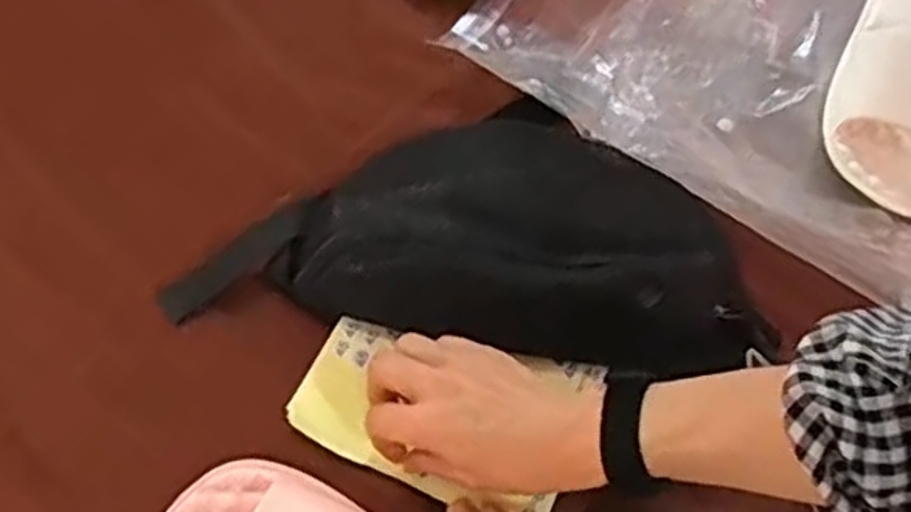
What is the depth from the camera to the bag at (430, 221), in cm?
60.0
